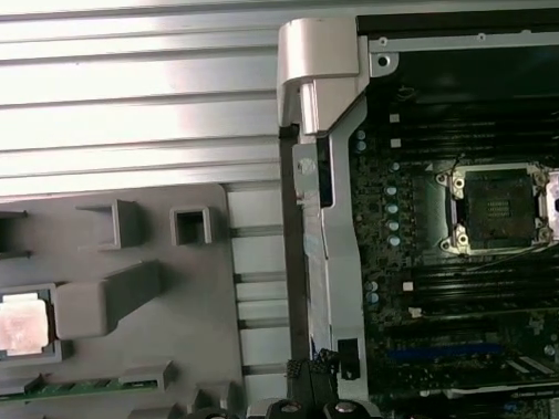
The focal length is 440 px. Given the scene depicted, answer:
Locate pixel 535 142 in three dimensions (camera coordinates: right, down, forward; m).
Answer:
(0.215, -0.057, 0.365)

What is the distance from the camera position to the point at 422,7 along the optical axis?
0.387 m

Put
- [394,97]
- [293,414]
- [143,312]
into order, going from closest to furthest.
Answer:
[293,414], [394,97], [143,312]

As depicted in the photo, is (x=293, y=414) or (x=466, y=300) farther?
(x=466, y=300)

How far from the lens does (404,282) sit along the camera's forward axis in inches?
13.60

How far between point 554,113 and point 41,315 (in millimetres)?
456

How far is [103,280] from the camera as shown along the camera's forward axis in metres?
0.241

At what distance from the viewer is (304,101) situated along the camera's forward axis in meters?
0.224

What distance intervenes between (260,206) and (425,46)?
0.670ft

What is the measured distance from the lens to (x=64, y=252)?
0.372m

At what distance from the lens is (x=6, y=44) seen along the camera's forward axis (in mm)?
383

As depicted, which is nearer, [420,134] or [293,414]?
[293,414]

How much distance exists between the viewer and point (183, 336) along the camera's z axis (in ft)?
1.224

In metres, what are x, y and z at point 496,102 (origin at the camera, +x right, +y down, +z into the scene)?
(0.183, -0.091, 0.366)

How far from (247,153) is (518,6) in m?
0.278

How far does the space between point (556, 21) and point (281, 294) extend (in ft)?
0.893

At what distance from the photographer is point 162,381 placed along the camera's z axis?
34.8 centimetres

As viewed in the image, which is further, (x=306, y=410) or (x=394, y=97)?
(x=394, y=97)

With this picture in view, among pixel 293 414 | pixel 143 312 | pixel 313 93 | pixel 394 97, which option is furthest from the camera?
pixel 143 312

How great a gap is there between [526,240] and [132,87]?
361mm

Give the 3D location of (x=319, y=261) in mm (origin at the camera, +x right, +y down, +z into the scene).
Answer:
(22, 29, 244)

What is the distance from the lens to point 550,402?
1.171 ft

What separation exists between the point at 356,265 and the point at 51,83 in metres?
0.324
